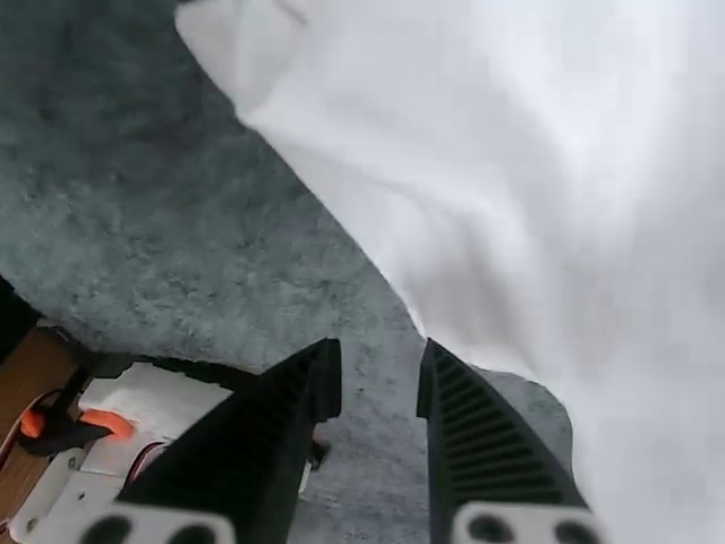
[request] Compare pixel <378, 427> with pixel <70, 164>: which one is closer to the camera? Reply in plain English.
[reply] It's pixel <70, 164>.
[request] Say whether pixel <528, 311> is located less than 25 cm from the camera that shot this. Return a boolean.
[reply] true
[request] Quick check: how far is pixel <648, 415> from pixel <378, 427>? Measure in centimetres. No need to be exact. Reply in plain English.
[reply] Best guess: 10 cm.
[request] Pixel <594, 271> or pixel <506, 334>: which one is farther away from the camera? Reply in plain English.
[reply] Farther: pixel <506, 334>
